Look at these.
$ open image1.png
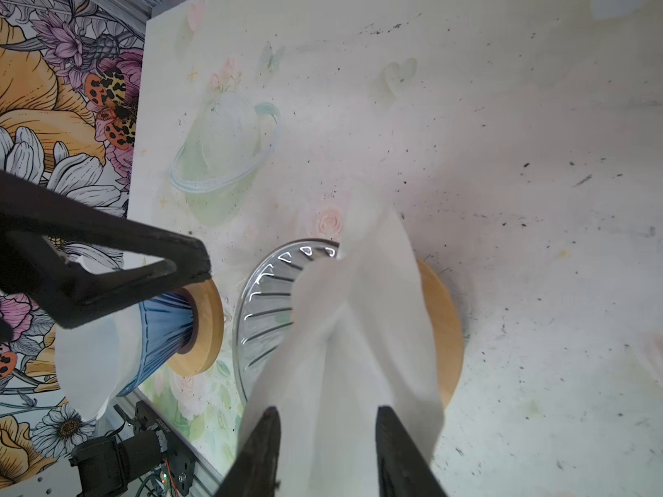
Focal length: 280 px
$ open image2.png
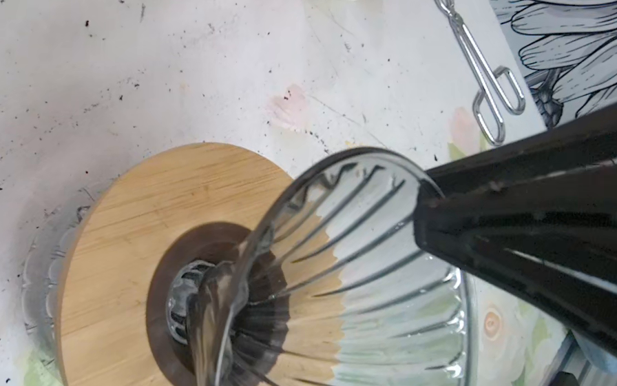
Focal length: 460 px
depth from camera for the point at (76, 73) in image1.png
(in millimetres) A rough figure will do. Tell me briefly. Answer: Roughly 567 millimetres from the viewpoint.
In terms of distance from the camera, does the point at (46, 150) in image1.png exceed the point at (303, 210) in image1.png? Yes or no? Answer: yes
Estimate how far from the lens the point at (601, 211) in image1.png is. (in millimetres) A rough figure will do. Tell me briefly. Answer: Estimated at 201 millimetres.
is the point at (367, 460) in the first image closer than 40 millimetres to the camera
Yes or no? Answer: no
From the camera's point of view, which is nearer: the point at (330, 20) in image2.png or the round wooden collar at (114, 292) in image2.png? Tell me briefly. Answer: Looks like the round wooden collar at (114, 292) in image2.png.
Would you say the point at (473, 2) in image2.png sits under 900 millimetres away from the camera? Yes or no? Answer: yes
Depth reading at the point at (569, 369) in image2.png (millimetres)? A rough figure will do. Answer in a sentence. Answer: The point at (569, 369) in image2.png sits about 542 millimetres away.
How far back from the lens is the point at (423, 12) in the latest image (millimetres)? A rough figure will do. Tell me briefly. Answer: Somewhere near 453 millimetres.
